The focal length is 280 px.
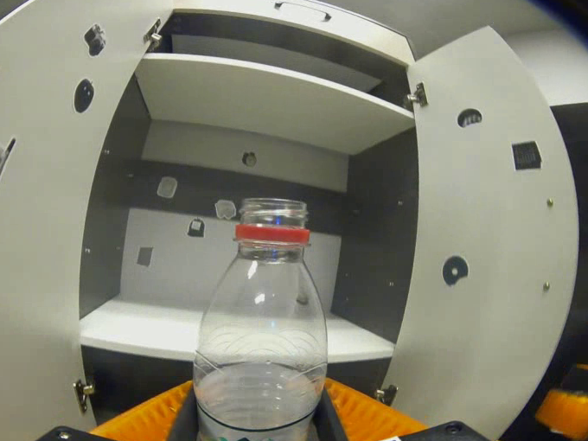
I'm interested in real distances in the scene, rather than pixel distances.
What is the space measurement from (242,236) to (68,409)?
330 mm

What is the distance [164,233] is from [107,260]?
0.523 feet

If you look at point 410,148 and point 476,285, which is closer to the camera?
point 476,285

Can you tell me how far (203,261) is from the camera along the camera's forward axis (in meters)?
0.574

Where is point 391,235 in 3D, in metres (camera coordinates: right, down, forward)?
(0.183, 0.028, 0.496)

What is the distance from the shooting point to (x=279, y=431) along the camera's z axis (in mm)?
80

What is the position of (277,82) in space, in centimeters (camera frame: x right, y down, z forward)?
(-1.9, -25.7, 40.2)

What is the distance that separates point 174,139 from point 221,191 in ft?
0.590

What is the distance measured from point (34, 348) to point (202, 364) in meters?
0.196

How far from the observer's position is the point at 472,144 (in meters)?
0.320

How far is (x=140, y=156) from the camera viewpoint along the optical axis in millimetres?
530

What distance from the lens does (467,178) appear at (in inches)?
12.96

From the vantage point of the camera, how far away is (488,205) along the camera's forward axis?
0.289 metres

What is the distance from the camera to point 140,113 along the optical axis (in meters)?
0.443

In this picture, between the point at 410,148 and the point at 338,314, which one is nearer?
the point at 410,148

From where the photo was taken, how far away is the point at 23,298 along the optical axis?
0.130 m

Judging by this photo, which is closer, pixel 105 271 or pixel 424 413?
pixel 424 413

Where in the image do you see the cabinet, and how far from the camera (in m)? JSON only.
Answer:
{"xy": [266, 99], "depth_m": 0.458}
